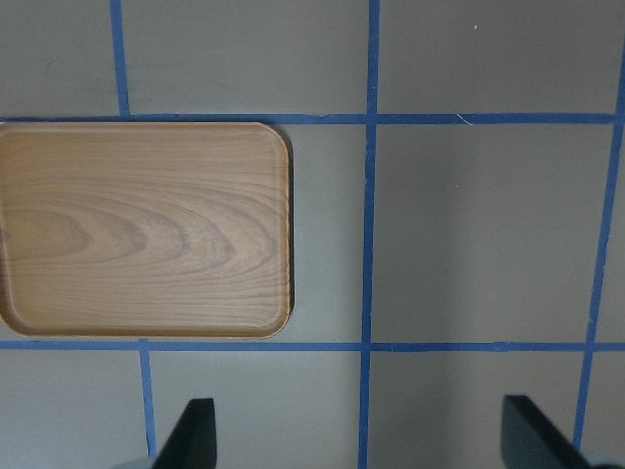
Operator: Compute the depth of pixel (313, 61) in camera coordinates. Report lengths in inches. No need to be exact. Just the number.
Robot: 18
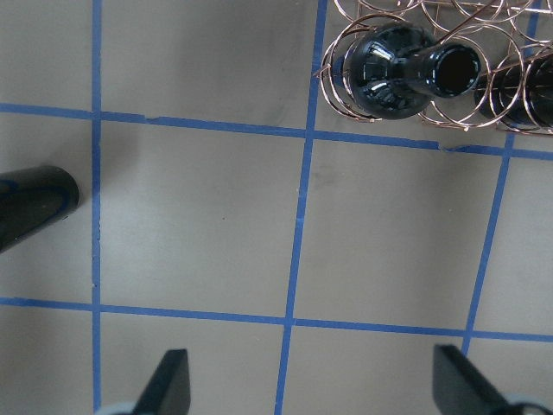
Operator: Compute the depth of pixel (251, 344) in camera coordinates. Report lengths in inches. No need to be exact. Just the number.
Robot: 21
